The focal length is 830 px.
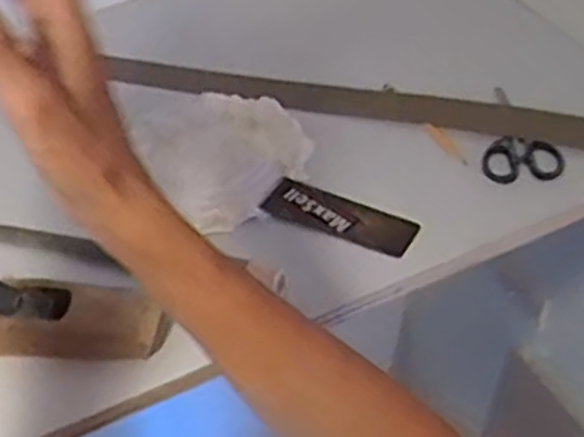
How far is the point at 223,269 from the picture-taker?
0.408 metres

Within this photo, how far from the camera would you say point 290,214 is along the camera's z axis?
0.711 meters

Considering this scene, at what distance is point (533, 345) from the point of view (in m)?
1.313

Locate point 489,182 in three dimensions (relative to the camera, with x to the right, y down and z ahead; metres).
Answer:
(0.172, -0.031, 0.736)

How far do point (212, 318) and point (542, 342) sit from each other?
3.281 feet

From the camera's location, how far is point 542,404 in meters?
1.391

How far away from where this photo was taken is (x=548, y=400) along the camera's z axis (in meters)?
1.383

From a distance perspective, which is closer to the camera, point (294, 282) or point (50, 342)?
point (50, 342)

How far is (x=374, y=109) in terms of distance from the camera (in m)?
0.804

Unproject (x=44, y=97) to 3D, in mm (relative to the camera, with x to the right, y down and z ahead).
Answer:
(-103, -50, 345)

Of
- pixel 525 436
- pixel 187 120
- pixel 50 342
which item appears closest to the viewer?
pixel 50 342

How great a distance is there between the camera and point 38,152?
0.355 meters

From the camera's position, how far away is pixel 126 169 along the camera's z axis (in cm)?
38.7

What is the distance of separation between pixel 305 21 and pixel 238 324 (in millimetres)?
690

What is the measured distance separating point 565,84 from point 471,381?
25.80 inches

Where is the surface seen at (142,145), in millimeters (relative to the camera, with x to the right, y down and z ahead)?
(-141, -69, 786)

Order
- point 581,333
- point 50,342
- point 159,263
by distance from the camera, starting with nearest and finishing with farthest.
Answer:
point 159,263
point 50,342
point 581,333

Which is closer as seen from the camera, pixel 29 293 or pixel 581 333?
pixel 29 293

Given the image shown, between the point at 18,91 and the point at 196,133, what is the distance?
447 millimetres

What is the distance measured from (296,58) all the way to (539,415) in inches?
29.64

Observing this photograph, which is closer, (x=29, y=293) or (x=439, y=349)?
(x=29, y=293)

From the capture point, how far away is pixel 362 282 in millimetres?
686

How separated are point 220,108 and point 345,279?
0.238 meters
